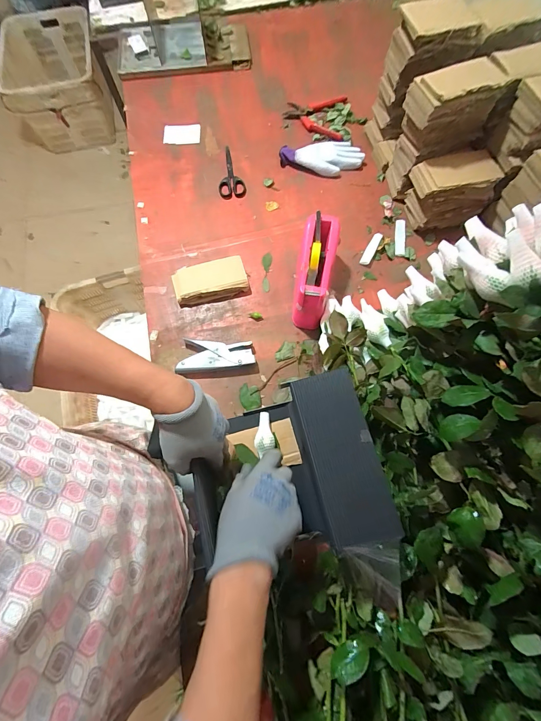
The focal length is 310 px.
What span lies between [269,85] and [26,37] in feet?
6.076

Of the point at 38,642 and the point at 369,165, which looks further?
the point at 369,165

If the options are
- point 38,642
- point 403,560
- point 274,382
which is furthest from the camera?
point 274,382

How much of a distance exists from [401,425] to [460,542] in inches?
5.83

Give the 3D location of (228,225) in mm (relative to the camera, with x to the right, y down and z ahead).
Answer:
(-98, -318, 741)

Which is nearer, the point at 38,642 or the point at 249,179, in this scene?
the point at 38,642

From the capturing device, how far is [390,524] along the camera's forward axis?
35.8 centimetres

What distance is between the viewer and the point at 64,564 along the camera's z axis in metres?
0.190

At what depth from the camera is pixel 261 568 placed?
323mm

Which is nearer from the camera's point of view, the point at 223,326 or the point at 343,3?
the point at 223,326

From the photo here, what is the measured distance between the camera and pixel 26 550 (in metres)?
0.177

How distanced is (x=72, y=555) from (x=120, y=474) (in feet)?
0.361

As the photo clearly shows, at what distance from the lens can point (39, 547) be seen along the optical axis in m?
0.184

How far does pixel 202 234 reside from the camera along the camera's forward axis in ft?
2.405

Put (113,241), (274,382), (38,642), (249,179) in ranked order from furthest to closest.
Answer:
1. (113,241)
2. (249,179)
3. (274,382)
4. (38,642)

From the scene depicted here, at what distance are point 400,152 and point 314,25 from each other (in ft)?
2.295

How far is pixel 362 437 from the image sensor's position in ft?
1.297

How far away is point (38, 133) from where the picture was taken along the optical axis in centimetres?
168.8

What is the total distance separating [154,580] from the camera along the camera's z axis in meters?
0.296

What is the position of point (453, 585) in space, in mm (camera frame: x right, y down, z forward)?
(253, 311, 435)

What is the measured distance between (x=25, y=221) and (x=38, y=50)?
1028 millimetres

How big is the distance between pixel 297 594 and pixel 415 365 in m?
0.386

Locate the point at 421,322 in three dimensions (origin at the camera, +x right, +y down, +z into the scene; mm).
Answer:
(203, -51, 422)
